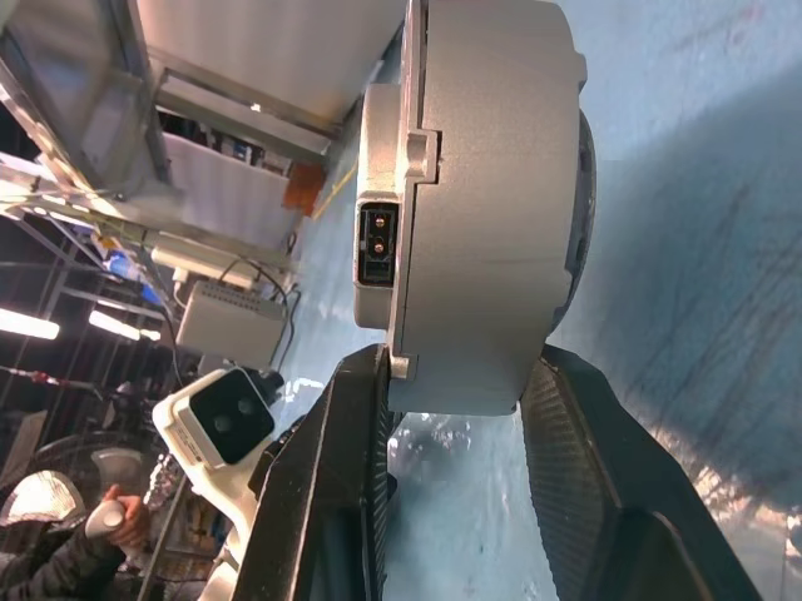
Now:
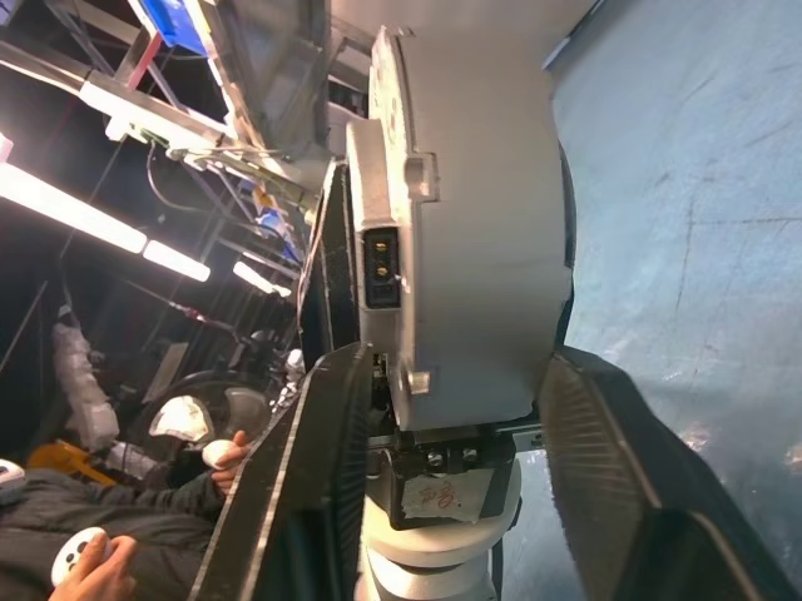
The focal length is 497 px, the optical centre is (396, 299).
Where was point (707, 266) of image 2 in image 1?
hidden
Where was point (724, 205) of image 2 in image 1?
hidden
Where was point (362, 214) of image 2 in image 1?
moved
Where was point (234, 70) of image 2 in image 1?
[33, 110]
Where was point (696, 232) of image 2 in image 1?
hidden
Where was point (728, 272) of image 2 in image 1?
hidden
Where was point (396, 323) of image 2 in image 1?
moved
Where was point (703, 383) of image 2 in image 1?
hidden
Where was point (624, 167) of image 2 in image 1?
hidden
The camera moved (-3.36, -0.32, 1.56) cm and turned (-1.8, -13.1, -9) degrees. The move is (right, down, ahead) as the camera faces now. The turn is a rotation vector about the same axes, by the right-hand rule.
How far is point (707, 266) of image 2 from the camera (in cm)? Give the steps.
Match in image 1: hidden, so can't triangulate
Estimated depth ~ 23.5 cm
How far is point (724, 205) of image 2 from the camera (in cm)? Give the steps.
Match in image 1: hidden, so can't triangulate
Estimated depth ~ 24.1 cm
